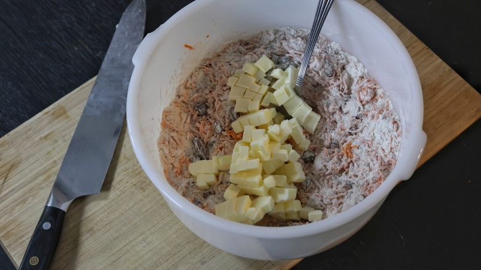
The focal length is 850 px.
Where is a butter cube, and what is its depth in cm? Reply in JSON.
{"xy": [254, 190], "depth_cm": 71.4}
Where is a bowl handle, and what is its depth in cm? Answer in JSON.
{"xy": [414, 155], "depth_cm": 68.6}
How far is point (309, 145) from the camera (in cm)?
76.2
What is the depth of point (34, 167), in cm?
79.1
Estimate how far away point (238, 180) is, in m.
0.718
